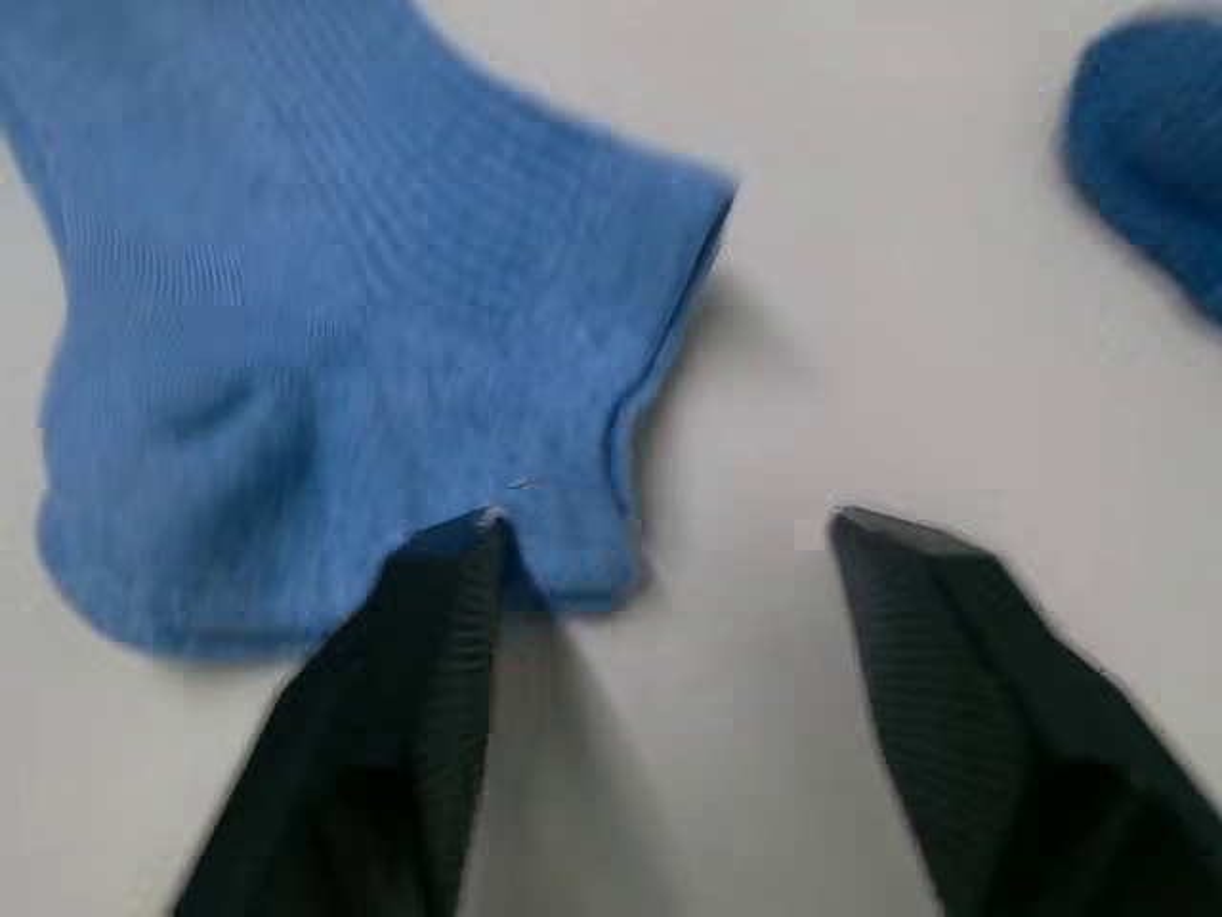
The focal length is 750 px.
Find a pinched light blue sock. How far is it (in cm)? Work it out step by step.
Position in the image: (379, 295)
Endpoints: (65, 328), (680, 328)
Apparent size = 680 - 65 = 615 px
Physical size ≈ 9.6 cm
Depth = focal length · physical size / apparent size = 750 · 9.6 / 615 = 11.7 cm
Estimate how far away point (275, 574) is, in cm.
9.7
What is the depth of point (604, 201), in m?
0.11
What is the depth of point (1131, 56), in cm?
11.9
